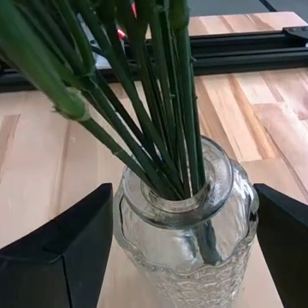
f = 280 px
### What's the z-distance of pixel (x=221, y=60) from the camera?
35.0 centimeters

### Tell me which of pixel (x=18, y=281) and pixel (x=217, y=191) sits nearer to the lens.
pixel (x=18, y=281)

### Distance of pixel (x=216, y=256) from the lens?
9.4 centimeters

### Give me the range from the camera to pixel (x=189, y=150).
8.6 centimeters

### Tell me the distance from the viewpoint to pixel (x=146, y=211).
9.4 centimeters

